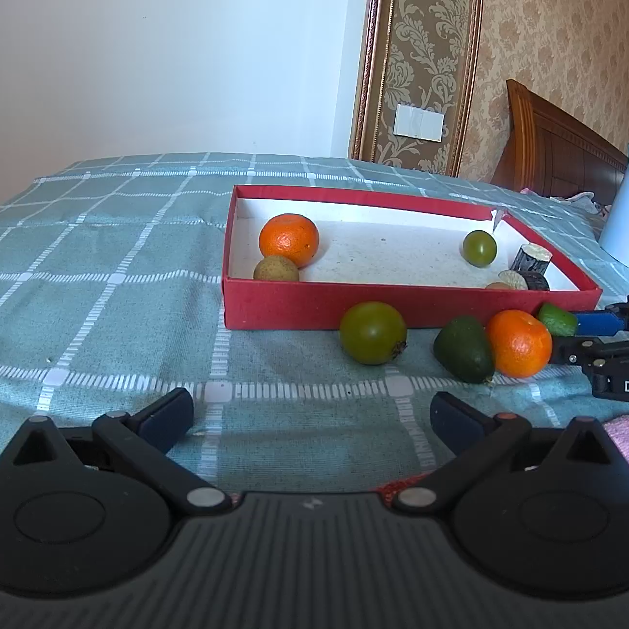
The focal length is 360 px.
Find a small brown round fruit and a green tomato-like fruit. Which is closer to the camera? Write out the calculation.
Small brown round fruit: pixel (274, 267), depth ≈ 21.6 cm
Green tomato-like fruit: pixel (479, 247), depth ≈ 30.3 cm
Compare the depths: 21.6 < 30.3
Closer to the camera: small brown round fruit
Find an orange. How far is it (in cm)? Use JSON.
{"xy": [521, 343], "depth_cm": 17.8}
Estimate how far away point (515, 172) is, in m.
1.044
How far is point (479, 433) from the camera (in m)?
0.097
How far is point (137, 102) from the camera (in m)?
0.682
